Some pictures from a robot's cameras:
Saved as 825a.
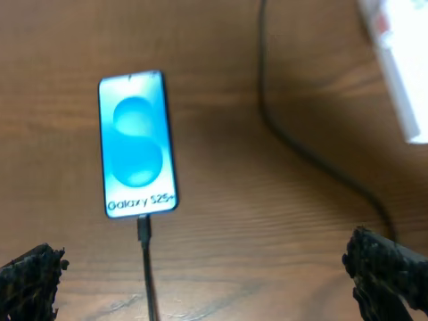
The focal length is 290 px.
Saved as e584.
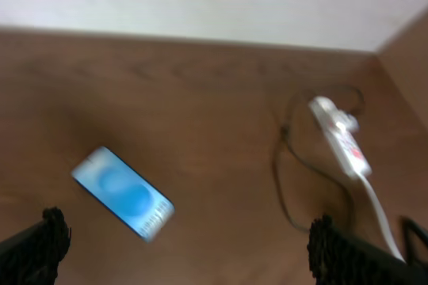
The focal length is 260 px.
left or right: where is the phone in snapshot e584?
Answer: left
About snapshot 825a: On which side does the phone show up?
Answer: left
